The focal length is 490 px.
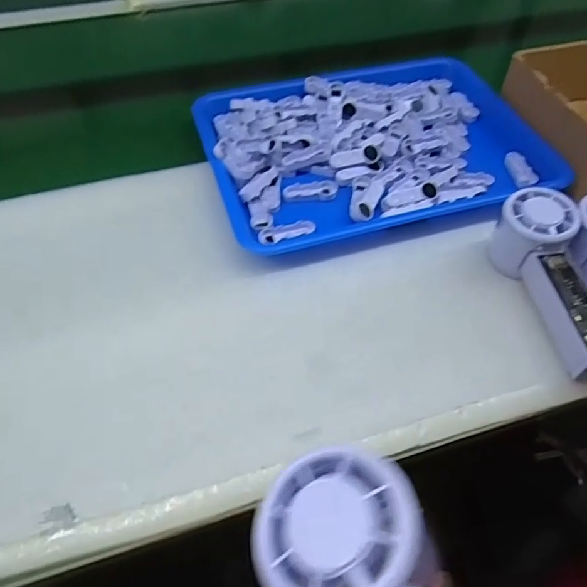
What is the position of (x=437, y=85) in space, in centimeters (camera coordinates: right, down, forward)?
(17.2, -24.9, 58.5)

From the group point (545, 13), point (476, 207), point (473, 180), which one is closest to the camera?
point (476, 207)

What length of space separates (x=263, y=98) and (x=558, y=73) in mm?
397

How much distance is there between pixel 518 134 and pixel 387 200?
0.183 m

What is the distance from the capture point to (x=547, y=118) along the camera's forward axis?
0.491 metres

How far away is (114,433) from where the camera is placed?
0.521 metres

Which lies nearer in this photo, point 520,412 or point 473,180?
point 520,412

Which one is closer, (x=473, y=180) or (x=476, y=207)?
(x=476, y=207)

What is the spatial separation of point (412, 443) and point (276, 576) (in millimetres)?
191

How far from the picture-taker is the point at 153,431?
0.521 metres

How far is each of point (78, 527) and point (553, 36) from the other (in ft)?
3.876

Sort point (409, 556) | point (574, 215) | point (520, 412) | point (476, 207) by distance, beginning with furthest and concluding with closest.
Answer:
point (476, 207) → point (574, 215) → point (520, 412) → point (409, 556)

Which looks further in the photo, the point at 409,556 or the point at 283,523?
the point at 283,523

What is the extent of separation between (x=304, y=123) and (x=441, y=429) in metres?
0.347

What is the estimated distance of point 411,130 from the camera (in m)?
0.528

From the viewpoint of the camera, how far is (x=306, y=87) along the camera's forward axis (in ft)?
1.846

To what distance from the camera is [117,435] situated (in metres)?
0.523

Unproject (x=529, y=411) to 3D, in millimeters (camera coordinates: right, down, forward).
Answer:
(171, 85, 353)

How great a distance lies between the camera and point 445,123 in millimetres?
546

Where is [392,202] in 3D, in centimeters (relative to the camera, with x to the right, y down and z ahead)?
(9.3, -8.6, 46.2)

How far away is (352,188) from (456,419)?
246mm

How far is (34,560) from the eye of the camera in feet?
0.947

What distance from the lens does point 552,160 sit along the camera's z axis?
0.487 meters
